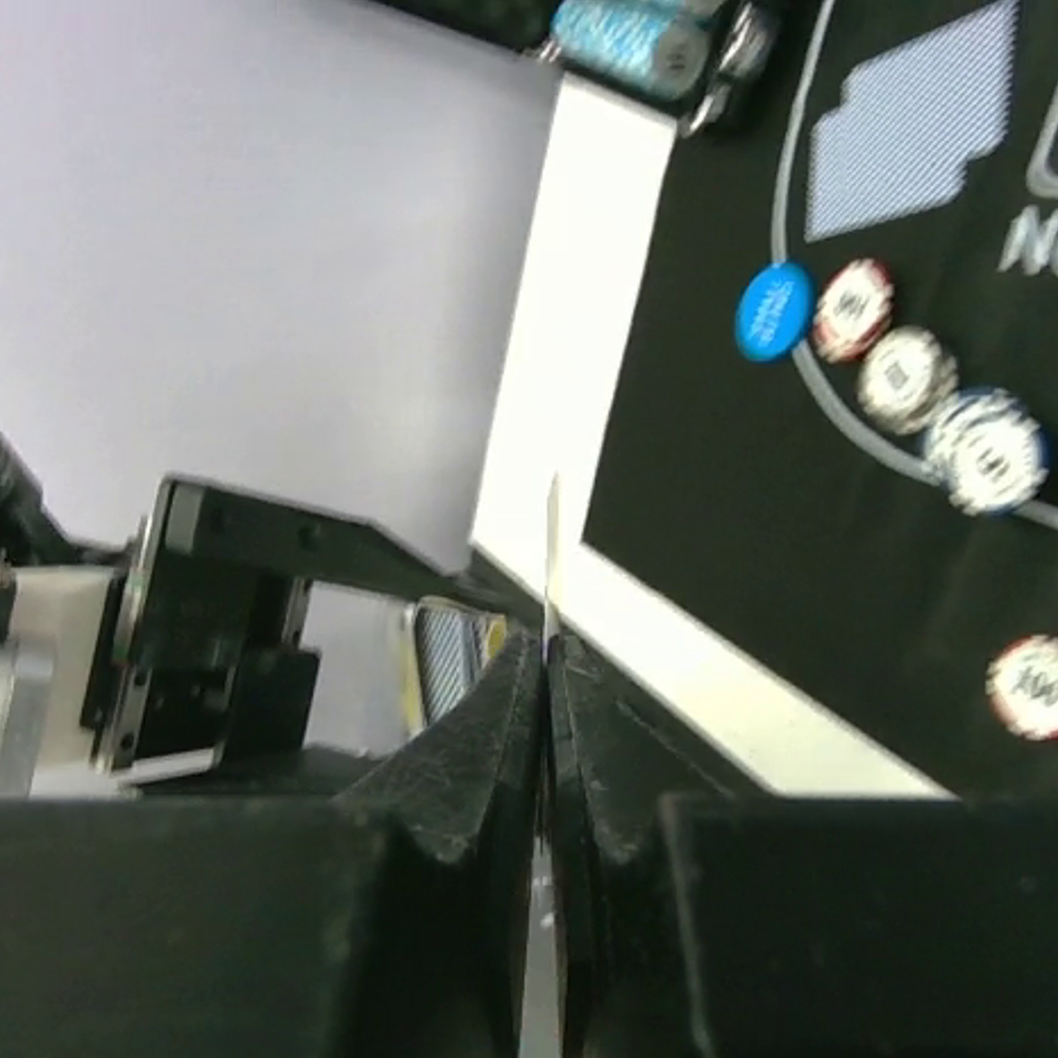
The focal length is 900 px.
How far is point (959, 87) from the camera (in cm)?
39.9
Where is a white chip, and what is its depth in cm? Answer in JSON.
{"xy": [1038, 682], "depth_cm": 35.6}
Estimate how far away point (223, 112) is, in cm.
63.3
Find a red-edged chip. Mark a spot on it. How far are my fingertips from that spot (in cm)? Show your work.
Where the fingertips would meet: at (545, 650), depth ≈ 14.9 cm
Red-edged chip: at (852, 314), depth ≈ 43.3 cm
Forward = object depth - fingertip depth = 43.3 - 14.9 = 28.4 cm
Right of the fingertips ≈ 14.4 cm
Down from the fingertips ≈ -12.7 cm
Straight-line distance = √(forward² + right² + down²) = √(28.4² + 14.4² + (-12.7)²) = 34.3 cm
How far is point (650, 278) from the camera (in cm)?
58.6
